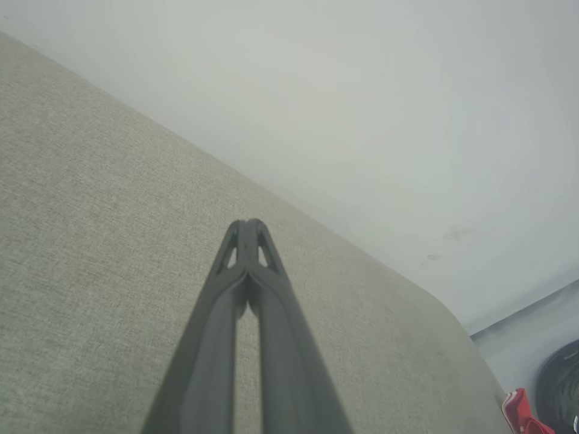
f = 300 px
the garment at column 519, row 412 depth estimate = 47.5 cm
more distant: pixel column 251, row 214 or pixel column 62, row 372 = pixel column 251, row 214
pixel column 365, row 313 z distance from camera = 37.7 cm
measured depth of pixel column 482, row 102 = 61.7 cm
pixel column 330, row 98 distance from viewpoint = 57.7 cm
